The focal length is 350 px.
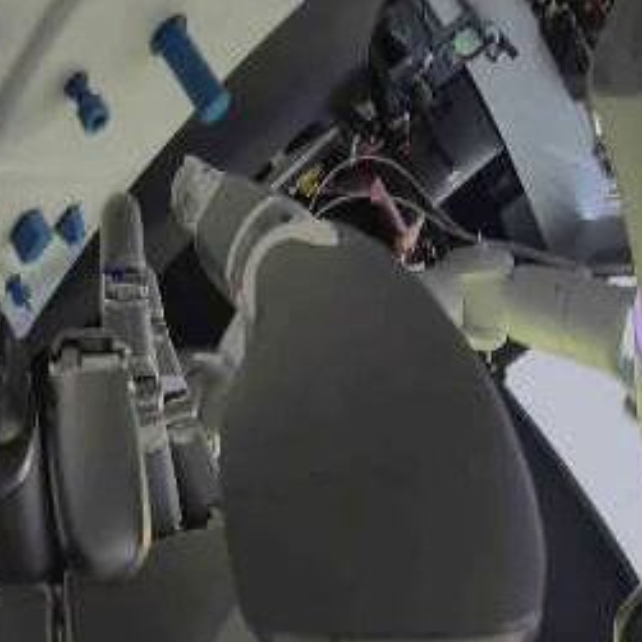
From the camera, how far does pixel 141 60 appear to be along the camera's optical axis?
5.24 inches

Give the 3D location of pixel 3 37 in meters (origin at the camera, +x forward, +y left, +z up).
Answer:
(0.064, 0.098, 0.078)

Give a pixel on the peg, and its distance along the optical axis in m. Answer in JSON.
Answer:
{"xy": [187, 70], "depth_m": 0.129}

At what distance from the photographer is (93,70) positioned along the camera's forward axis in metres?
0.110

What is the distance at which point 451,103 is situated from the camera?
126.0 centimetres

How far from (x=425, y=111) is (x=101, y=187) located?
1345 millimetres

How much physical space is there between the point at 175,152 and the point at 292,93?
0.181 meters

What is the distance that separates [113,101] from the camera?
0.460 feet

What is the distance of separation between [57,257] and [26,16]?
0.212m

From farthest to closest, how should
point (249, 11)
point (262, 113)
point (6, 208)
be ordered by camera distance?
1. point (262, 113)
2. point (249, 11)
3. point (6, 208)

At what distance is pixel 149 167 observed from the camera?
0.829 feet

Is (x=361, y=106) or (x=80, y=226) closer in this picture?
(x=80, y=226)

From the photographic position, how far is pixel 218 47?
183 mm

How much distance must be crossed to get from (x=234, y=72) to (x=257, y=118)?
0.140 meters

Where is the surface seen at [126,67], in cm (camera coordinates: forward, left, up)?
(12.8, 8.8, 10.0)

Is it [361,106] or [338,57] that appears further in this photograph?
[361,106]

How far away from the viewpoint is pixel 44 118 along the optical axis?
0.106 meters

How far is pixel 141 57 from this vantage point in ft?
0.432
